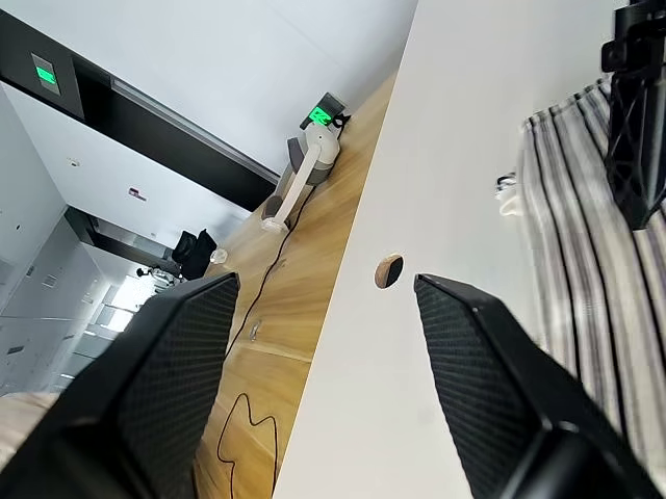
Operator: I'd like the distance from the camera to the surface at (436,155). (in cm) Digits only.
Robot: 40.7
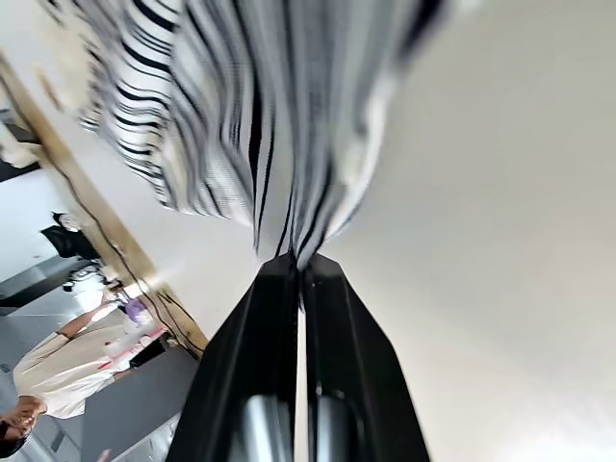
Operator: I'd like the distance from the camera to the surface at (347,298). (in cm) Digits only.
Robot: 6.9
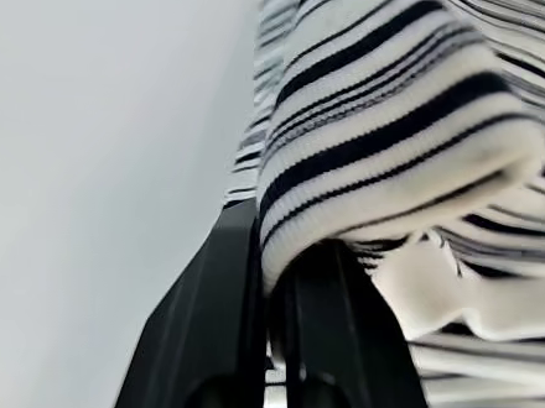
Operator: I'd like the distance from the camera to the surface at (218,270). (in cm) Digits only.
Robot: 6.2
